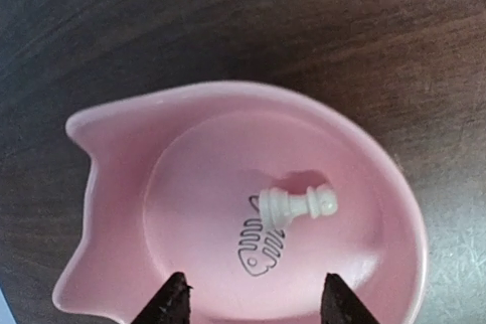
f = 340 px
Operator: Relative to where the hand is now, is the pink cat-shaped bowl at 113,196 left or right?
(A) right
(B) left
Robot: (B)
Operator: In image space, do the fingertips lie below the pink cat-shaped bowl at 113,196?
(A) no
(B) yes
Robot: (B)
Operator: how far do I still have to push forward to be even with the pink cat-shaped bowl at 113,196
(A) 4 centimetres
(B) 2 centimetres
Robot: (A)
